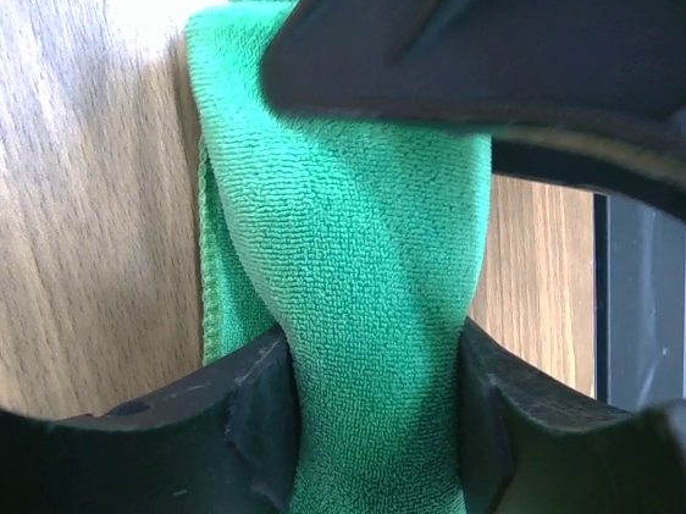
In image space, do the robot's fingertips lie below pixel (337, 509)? No
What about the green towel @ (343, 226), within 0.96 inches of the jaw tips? No
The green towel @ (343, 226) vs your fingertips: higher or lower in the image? Higher
